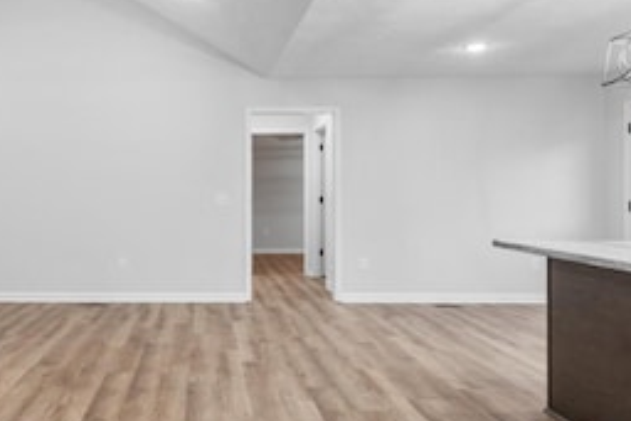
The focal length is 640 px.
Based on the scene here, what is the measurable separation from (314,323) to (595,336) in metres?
2.76

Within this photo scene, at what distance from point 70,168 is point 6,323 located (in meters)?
1.82

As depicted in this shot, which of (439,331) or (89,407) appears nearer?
(89,407)

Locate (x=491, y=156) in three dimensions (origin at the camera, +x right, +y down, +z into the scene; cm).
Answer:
(169, -57, 707)

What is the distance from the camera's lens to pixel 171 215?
6511mm

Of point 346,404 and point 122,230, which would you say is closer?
point 346,404

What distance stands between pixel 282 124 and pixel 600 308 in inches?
259

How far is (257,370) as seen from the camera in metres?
4.15

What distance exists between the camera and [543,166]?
23.4 ft

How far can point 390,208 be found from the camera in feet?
22.8

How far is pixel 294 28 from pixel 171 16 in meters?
2.17

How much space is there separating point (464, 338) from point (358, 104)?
104 inches

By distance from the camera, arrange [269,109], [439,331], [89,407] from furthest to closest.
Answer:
[269,109] → [439,331] → [89,407]

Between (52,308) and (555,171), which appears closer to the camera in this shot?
(52,308)

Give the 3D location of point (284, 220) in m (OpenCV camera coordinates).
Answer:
(-0.71, 0.18, 12.36)

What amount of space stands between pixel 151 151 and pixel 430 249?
10.0ft

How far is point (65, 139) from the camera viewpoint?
627 centimetres

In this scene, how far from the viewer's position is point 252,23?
5.08 metres

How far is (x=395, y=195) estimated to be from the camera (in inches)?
273

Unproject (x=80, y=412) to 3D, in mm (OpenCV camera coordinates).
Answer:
(-1232, 1050, 3151)

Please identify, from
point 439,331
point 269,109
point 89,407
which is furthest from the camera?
point 269,109

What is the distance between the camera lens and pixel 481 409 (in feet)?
12.0

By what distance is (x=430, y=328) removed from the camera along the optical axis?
5.72m
